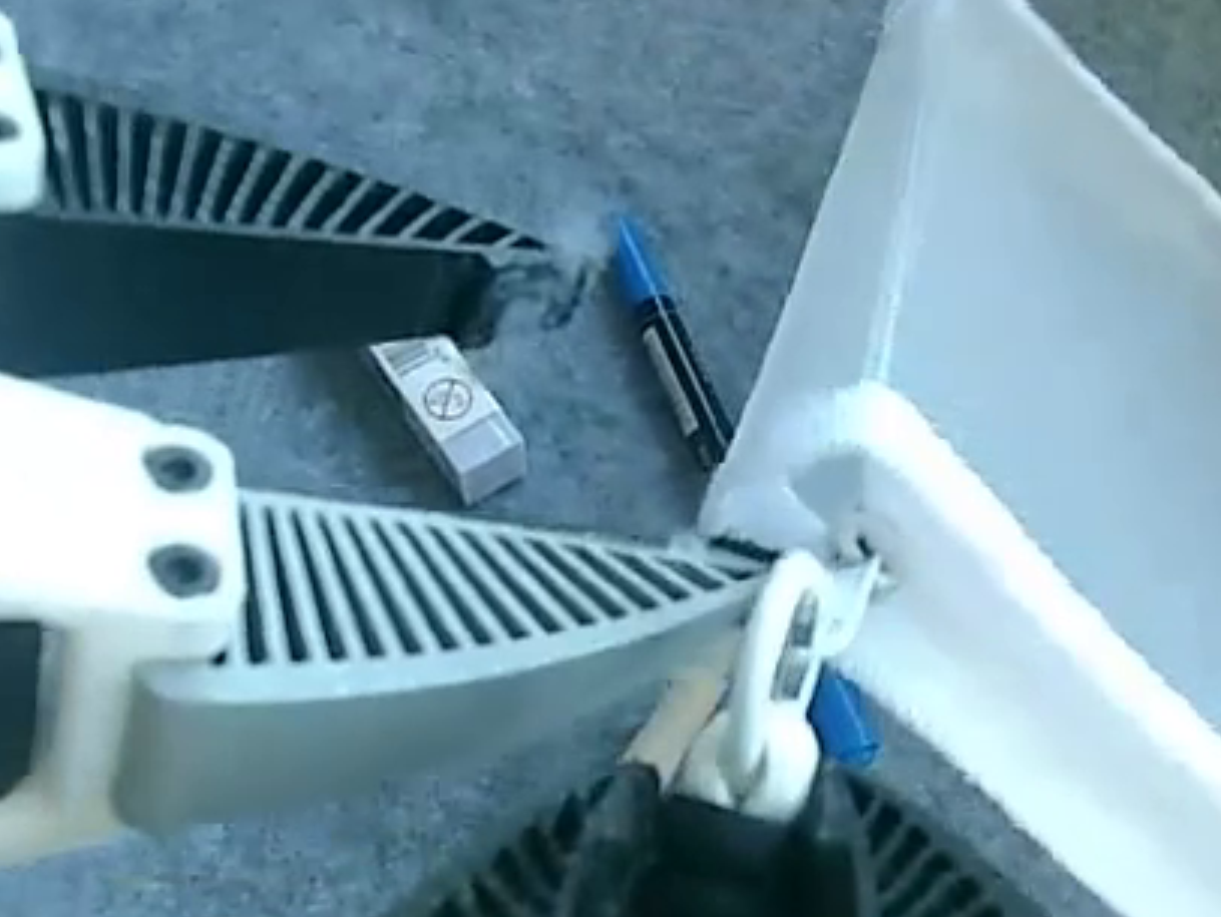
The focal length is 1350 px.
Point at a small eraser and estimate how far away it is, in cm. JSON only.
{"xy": [452, 413], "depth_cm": 29.0}
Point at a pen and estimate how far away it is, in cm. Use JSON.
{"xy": [840, 717], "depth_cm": 28.2}
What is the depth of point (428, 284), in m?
0.17
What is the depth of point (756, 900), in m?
0.12
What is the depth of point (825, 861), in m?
0.11
